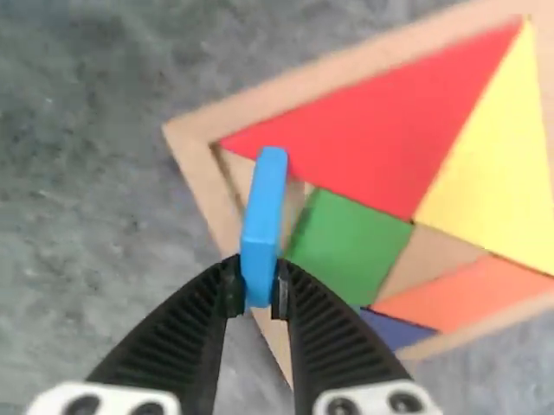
(1) How far into the scene is the green square at [346, 246], counting from the camera? Answer in cm.
Solution: 13.5
(2) What's the spatial distance between the yellow triangle at [493, 165] and the red triangle at [372, 147]? Answer in cm.
Solution: 4.3
(3) How far does the green square at [346, 246] sit from the square wooden tray at [260, 96]? Answer in cm.
Solution: 5.8
(4) What distance is there between the spot at [478, 22] and the spot at [447, 326]? Answer in cm.
Solution: 10.8
(5) How distant is the spot at [48, 96] from the spot at [210, 56]? Answer in cm.
Solution: 4.9
(6) What's the camera's distance to the yellow triangle at [493, 165]? Answer in cm.
Solution: 13.3
(7) The spot at [447, 326] or the spot at [524, 27]: which one is farther away from the camera?
Solution: spot at [447, 326]
